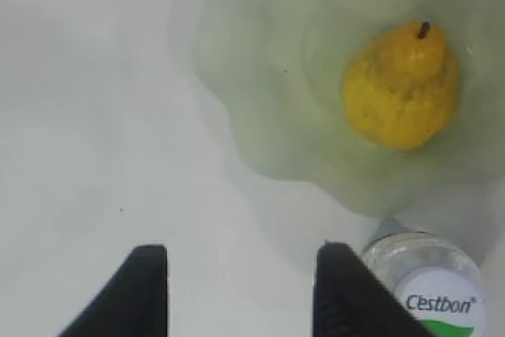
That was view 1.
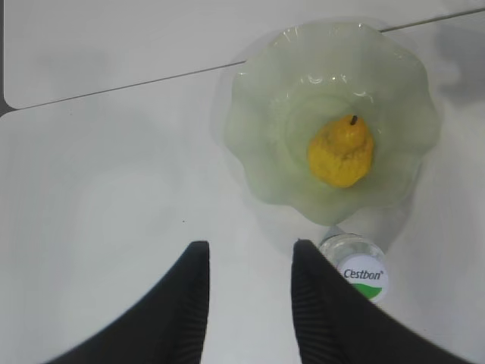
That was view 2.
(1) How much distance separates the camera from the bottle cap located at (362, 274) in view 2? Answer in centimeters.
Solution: 23.7 cm
